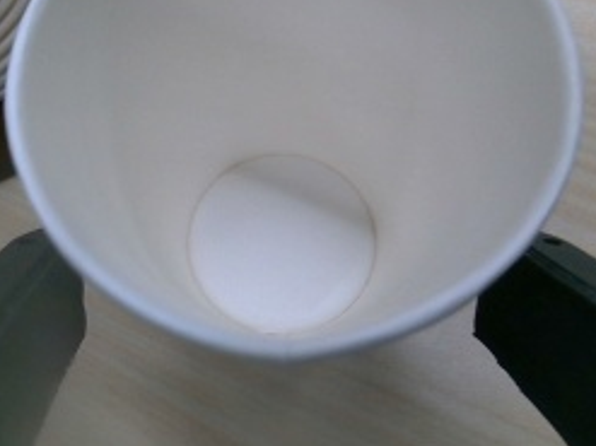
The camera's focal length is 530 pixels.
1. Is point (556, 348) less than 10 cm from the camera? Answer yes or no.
yes
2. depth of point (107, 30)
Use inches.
3.4
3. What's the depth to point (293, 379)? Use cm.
14.2
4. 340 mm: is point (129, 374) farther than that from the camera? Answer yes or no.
no
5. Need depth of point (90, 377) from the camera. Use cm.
14.0
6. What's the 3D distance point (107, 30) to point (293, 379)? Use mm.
99
